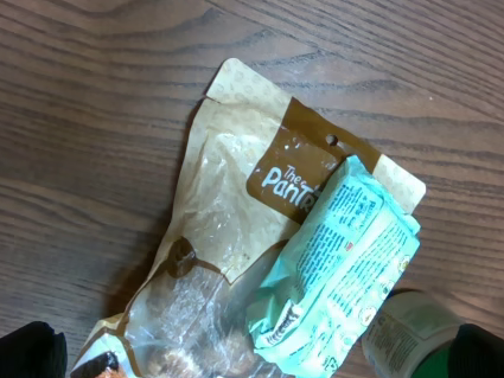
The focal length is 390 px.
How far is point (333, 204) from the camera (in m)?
0.21
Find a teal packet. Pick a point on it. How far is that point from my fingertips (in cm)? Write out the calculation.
Where the fingertips would meet: pixel (239, 344), depth ≈ 9.5 cm
Teal packet: pixel (332, 277), depth ≈ 21.4 cm
Forward = object depth - fingertip depth = 21.4 - 9.5 = 11.9 cm
Right of the fingertips ≈ 5.1 cm
Down from the fingertips ≈ 0.5 cm
Straight-line distance = sqrt(forward^2 + right^2 + down^2) = sqrt(11.9^2 + 5.1^2 + 0.5^2) = 13.0 cm
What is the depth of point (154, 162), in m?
0.22
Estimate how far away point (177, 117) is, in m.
0.22
